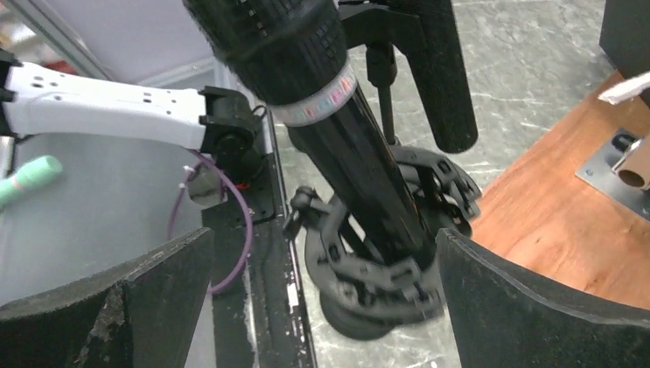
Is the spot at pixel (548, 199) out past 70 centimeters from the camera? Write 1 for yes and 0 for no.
0
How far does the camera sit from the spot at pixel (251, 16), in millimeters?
Approximately 112 millimeters.
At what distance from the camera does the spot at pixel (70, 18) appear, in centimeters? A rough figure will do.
Roughly 66 centimeters.
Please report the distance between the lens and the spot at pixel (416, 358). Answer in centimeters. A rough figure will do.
Its depth is about 43 centimeters.
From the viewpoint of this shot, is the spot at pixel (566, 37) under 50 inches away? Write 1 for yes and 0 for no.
1
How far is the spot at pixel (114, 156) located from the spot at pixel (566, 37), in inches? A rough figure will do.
Approximately 32 inches.
